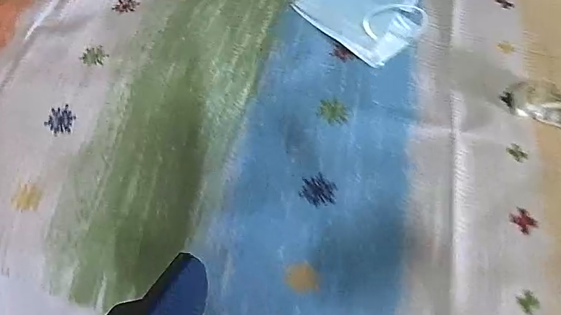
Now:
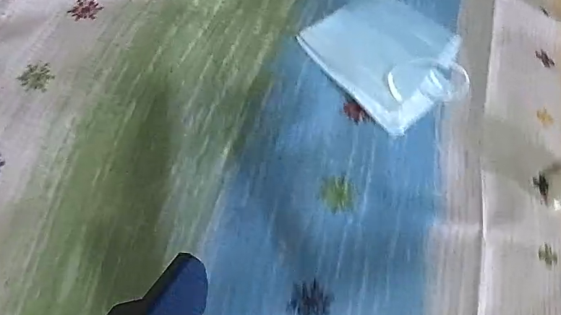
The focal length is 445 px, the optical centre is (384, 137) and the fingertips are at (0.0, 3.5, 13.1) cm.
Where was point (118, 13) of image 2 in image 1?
[152, 5]
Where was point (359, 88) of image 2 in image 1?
[343, 36]
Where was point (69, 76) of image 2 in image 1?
[120, 52]
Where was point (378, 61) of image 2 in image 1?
[356, 14]
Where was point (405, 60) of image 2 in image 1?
[374, 9]
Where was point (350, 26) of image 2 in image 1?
out of view
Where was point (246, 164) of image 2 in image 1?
[261, 97]
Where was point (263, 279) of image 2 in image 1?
[279, 176]
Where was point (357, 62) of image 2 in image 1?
[340, 17]
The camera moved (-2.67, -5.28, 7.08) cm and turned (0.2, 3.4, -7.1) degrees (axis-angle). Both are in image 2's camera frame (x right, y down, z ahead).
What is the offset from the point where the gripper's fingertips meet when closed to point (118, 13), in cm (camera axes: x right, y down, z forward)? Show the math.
Match in image 1: (152, 5)
Lens distortion: too large to triangulate
Depth by eye: about 23.1 cm
Right of the camera: about -16.4 cm
Down from the camera: about -7.7 cm
From the fingertips = (right, down, depth) - fingertips = (-16.4, -7.7, 23.1) - (0.0, 3.5, 13.1) = (-16.4, -11.2, 10.0) cm
Would closing now pinch that exact spot? no
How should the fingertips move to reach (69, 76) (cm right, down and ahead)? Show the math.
Match in image 1: (120, 52)
Lens distortion: too large to triangulate
Depth by eye: about 20.1 cm
Right of the camera: about -17.6 cm
Down from the camera: about -3.4 cm
From the fingertips = (right, down, depth) - fingertips = (-17.6, -3.4, 20.1) - (0.0, 3.5, 13.1) = (-17.6, -6.9, 7.0) cm
Would closing now pinch that exact spot? no
